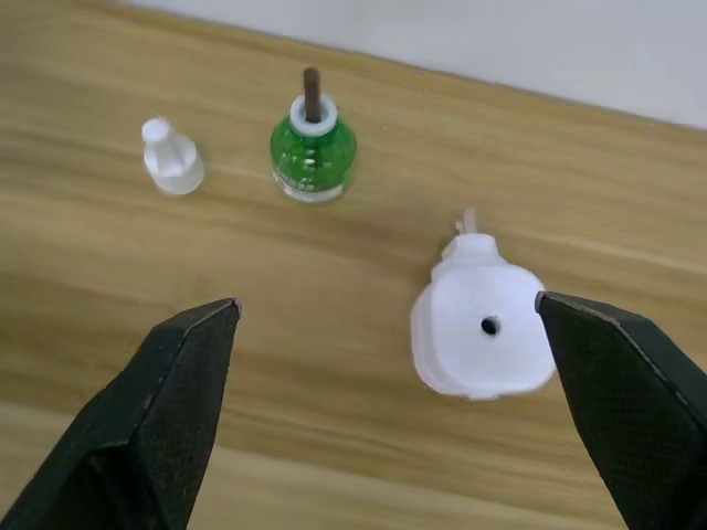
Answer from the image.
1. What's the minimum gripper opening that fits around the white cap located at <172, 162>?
2.5 centimetres
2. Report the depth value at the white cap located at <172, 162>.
20.9 centimetres
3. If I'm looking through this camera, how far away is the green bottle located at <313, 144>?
19.9 centimetres
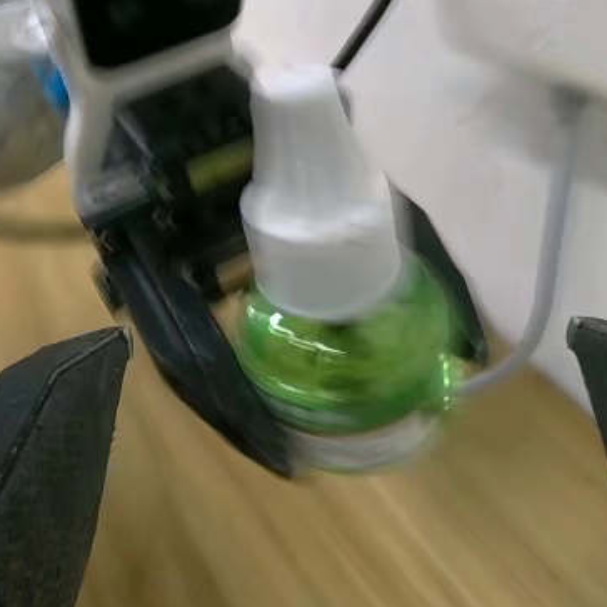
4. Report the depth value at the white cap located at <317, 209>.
11.8 centimetres
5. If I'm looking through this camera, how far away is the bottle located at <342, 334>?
12.9 centimetres
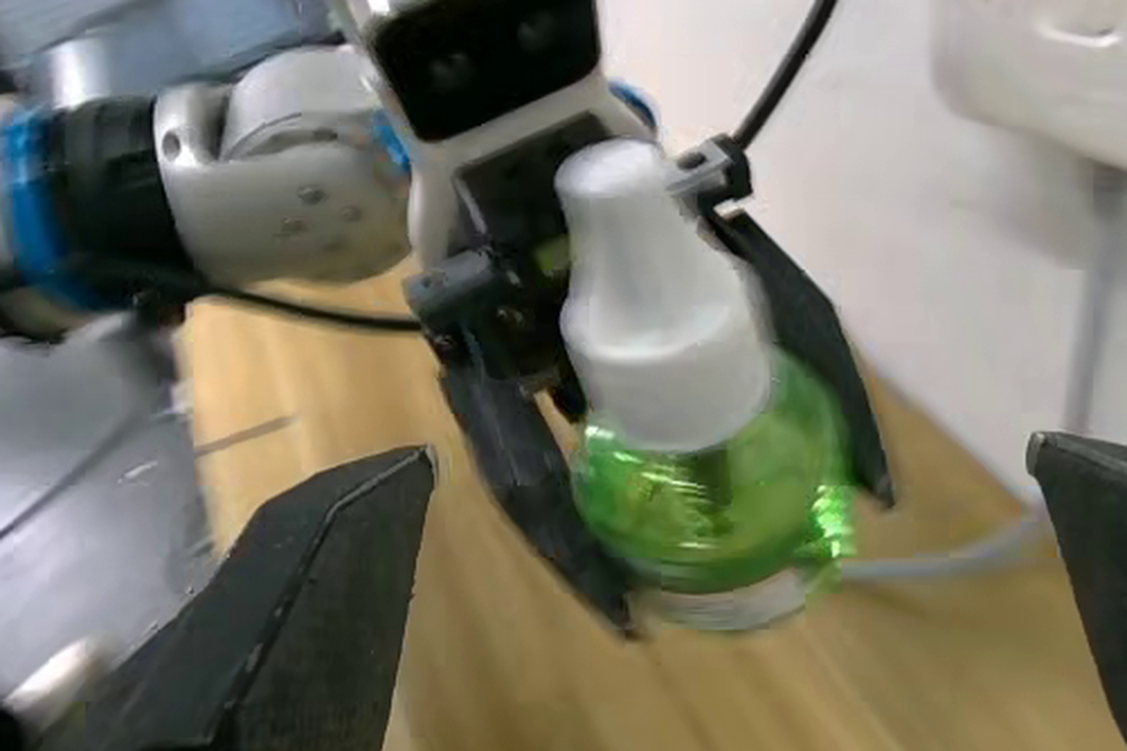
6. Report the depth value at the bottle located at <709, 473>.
13.9 centimetres
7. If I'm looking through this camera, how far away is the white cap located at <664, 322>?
12.7 centimetres
